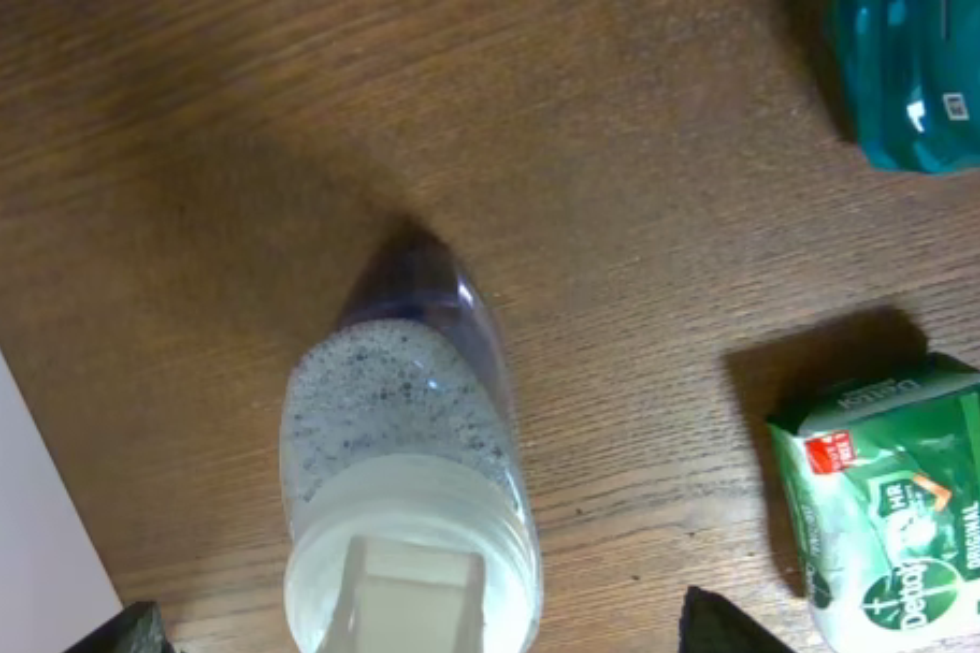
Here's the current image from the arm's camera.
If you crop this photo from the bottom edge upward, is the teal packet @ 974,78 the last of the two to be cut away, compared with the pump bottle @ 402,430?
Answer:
yes
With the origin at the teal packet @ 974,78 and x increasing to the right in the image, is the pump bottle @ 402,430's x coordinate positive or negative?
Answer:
negative
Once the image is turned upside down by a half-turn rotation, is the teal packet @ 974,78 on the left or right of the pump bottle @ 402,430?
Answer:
left
